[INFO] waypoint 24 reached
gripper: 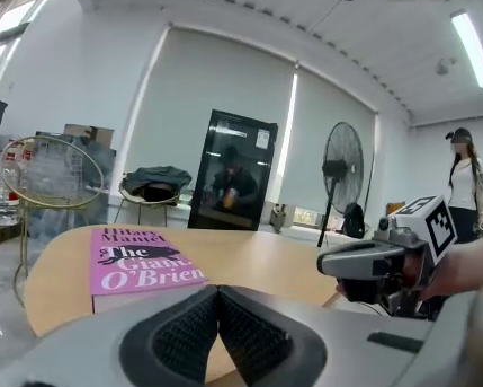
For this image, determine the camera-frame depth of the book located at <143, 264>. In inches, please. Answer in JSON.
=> {"estimate_in": 8.8}
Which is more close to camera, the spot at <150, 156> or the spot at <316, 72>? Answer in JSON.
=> {"estimate": "spot at <150, 156>"}
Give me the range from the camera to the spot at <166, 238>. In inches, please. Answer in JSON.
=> {"estimate_in": 18.2}
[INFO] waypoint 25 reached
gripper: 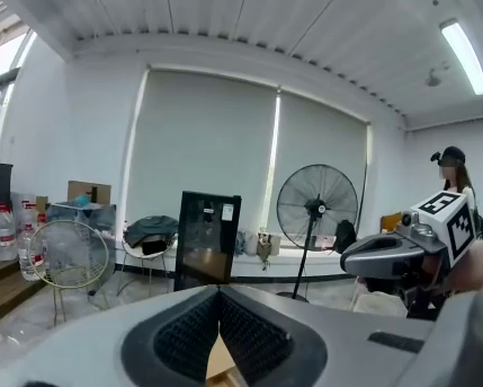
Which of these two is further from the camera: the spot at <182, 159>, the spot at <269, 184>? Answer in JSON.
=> {"estimate": "spot at <269, 184>"}
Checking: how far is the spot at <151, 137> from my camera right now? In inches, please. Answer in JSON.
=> {"estimate_in": 71.8}
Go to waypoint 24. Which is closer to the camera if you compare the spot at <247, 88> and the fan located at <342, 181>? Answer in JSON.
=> {"estimate": "fan located at <342, 181>"}
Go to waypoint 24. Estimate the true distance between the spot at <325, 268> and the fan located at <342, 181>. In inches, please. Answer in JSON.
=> {"estimate_in": 61.1}
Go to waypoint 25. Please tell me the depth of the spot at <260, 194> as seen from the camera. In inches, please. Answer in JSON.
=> {"estimate_in": 86.3}
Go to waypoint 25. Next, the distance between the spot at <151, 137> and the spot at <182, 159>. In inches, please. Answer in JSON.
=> {"estimate_in": 18.7}
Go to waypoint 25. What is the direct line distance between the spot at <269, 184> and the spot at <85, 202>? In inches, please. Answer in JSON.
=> {"estimate_in": 84.9}
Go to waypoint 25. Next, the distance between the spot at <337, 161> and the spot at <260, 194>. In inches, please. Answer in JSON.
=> {"estimate_in": 53.8}
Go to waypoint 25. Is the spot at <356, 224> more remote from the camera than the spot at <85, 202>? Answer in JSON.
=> {"estimate": true}
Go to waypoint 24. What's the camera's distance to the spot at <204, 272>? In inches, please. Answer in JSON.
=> {"estimate_in": 12.6}
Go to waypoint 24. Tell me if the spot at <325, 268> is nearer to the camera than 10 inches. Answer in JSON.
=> {"estimate": true}
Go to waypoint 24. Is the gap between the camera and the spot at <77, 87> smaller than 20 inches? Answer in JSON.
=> {"estimate": false}
